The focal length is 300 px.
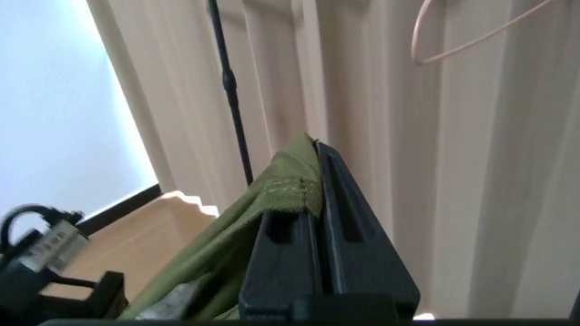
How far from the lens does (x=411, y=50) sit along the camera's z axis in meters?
0.55

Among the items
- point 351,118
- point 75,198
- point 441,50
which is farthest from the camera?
point 75,198

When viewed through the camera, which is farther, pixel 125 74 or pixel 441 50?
pixel 125 74

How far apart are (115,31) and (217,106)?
573mm

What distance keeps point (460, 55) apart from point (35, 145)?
178.8cm

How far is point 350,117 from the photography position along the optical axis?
0.70 metres

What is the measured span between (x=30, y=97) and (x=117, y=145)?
433mm

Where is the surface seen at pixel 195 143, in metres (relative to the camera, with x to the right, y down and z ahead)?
(-0.351, -0.073, 1.092)

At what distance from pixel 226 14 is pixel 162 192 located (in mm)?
1338

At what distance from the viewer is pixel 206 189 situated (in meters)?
1.40

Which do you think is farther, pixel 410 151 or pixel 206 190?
pixel 206 190

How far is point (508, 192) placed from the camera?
1.988ft

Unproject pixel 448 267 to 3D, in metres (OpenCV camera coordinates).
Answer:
(0.428, 0.282, 0.795)

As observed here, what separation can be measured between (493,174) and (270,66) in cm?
53.2

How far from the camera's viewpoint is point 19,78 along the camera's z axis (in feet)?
4.26

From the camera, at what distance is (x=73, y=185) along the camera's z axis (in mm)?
1575

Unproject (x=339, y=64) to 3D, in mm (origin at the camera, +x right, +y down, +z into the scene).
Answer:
(106, -213, 638)

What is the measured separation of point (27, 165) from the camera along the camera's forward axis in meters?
1.42

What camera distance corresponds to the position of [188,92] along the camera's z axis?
97.3cm

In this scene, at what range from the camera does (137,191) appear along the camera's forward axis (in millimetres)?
1777

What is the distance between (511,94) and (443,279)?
21.17 inches

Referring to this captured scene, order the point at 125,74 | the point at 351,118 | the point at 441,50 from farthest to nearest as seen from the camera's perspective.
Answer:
the point at 125,74 > the point at 351,118 > the point at 441,50

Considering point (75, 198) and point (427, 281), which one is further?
point (75, 198)
